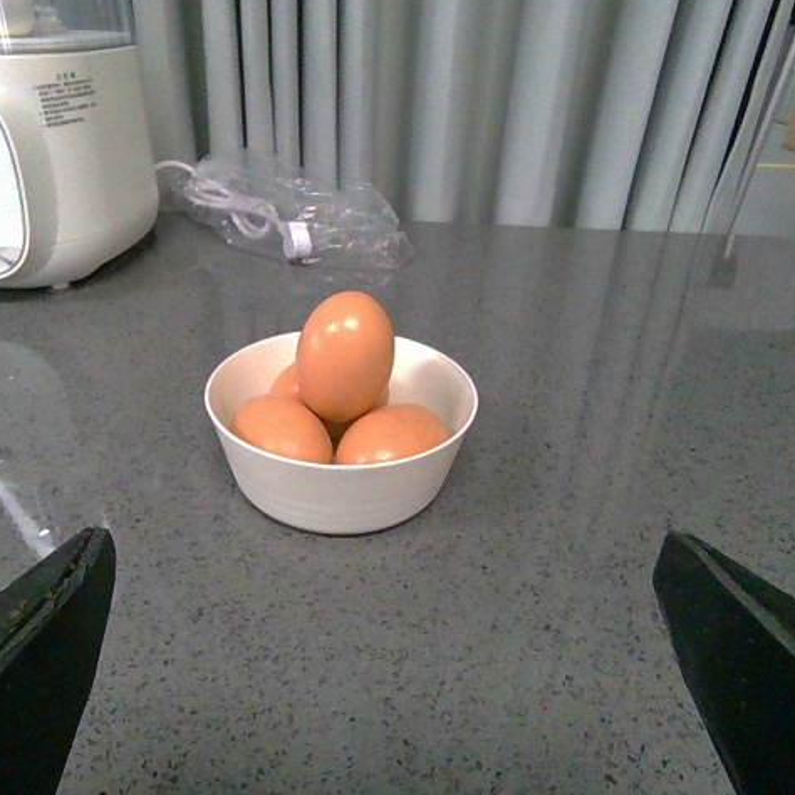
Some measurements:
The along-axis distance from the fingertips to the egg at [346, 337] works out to 17.4cm.
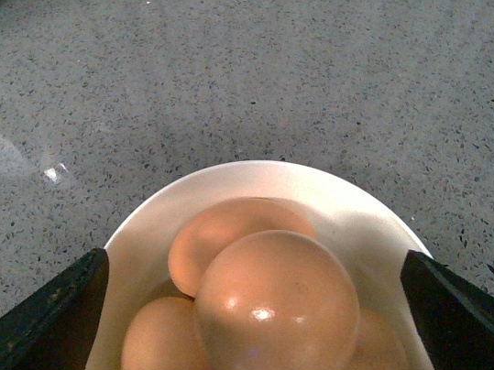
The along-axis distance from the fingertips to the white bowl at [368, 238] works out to 2.7cm.
